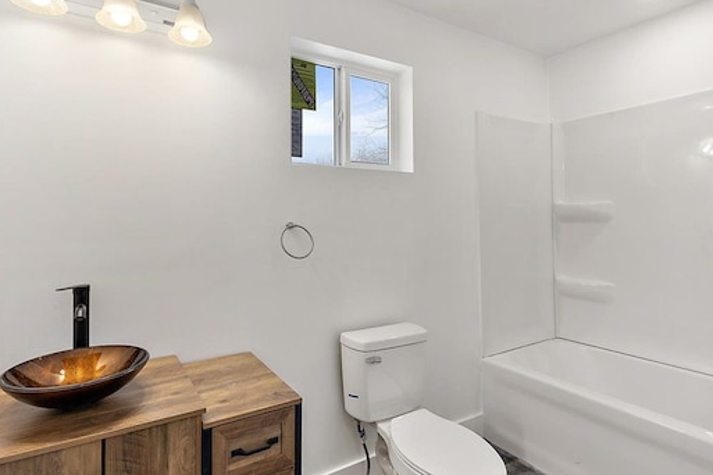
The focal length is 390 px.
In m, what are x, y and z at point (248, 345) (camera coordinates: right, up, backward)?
(-0.49, -0.48, -1.73)

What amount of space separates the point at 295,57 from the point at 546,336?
2.54 metres

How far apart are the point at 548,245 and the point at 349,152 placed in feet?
5.64

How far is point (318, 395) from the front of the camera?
6.38 ft

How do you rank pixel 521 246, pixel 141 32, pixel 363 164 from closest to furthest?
pixel 141 32
pixel 363 164
pixel 521 246

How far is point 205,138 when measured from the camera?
1.61 m

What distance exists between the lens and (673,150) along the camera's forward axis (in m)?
2.45

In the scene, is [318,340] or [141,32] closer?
[141,32]

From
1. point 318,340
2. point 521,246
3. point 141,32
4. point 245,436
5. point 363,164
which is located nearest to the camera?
point 245,436

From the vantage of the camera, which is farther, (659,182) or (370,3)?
(659,182)

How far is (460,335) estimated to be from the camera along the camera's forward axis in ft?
8.27

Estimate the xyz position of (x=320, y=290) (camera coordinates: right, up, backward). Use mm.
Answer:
(-186, -264, -1945)

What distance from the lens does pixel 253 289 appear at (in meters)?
1.74

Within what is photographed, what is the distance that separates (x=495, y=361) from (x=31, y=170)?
102 inches

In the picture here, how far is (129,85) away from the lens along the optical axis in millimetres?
1446

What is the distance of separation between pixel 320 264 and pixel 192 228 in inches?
25.1

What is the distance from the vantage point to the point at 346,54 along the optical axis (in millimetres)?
2074

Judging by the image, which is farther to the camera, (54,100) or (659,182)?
(659,182)

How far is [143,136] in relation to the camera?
1476 mm

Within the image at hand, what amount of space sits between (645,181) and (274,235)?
2310 mm

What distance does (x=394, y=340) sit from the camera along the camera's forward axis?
6.42 feet

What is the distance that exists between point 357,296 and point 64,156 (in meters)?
1.42

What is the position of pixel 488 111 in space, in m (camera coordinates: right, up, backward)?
(0.85, 0.83, -2.65)
